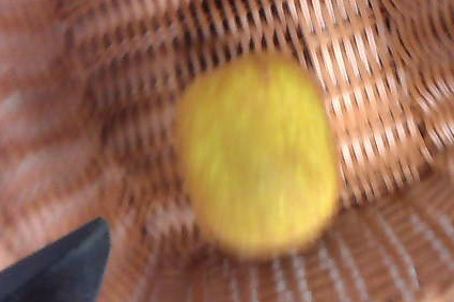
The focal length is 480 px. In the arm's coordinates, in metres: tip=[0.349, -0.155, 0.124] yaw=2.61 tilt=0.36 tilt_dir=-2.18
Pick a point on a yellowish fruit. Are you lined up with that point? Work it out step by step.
Yellowish fruit: at (256, 154)
Going straight down, the gripper lands at: (290, 197)
Error right in the image ≈ -0.011 m
Error up in the image ≈ 0.015 m
Image right, in the arm's axes = (cos(yaw), sin(yaw)) = (cos(2.61), sin(2.61)) = (-0.862, 0.507)
Image up, in the arm's axes = (-sin(yaw), cos(yaw)) = (-0.507, -0.862)
Move = error right · image right + error up · image up = -0.011 · (-0.862, 0.507) + 0.015 · (-0.507, -0.862) = (0.002, -0.019) m
Goal = tip + move = (0.349, -0.155) + (0.002, -0.019) = (0.351, -0.174) m
Length of the move = √(0.002² + (-0.019)²) = 0.019 m
Lined up (within 0.02 m)? 0.019 < 0.02, so yes
